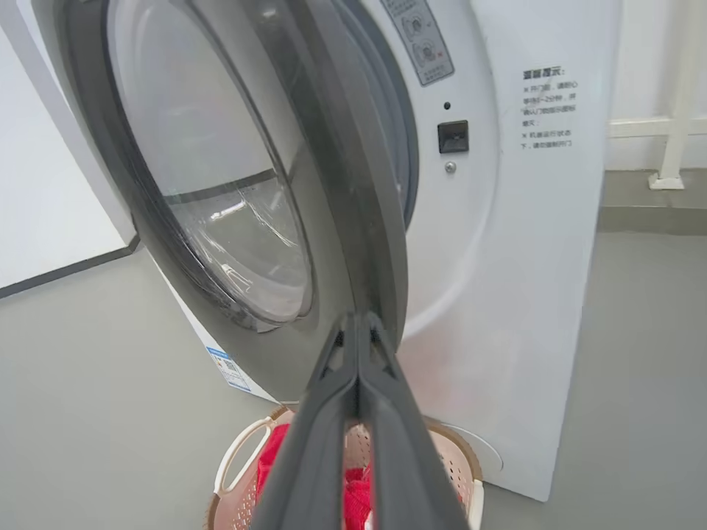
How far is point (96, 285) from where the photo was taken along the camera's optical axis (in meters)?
1.29

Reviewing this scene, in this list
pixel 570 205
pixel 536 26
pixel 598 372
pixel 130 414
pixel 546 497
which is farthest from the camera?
pixel 130 414

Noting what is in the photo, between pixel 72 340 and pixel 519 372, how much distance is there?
1184 millimetres

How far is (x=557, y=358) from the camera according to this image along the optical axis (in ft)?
1.02

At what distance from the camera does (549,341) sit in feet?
1.00

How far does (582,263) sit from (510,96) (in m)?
0.13

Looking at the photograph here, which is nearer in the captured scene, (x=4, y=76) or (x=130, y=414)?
(x=130, y=414)

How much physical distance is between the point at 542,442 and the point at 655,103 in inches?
36.73

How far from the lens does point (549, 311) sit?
0.948 feet

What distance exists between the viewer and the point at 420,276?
1.182 ft

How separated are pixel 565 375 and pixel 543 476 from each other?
17.4 centimetres

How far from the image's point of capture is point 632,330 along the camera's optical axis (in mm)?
671

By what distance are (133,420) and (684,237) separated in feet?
4.29

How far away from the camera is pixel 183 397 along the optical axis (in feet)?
2.46

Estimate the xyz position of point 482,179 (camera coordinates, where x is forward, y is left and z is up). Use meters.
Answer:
(0.274, -0.097, 0.064)

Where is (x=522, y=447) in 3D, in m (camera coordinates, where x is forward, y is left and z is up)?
(0.396, -0.186, -0.202)

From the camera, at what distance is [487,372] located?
0.36 metres

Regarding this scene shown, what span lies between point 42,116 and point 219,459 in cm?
128.7

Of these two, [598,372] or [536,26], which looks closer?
[536,26]

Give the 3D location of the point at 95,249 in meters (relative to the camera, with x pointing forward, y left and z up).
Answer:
(1.367, 1.009, 0.062)

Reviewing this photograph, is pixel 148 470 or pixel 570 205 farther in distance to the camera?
pixel 148 470

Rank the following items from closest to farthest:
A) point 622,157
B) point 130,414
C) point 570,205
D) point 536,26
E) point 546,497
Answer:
point 536,26, point 570,205, point 546,497, point 130,414, point 622,157

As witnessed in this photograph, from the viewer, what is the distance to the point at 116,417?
0.74m
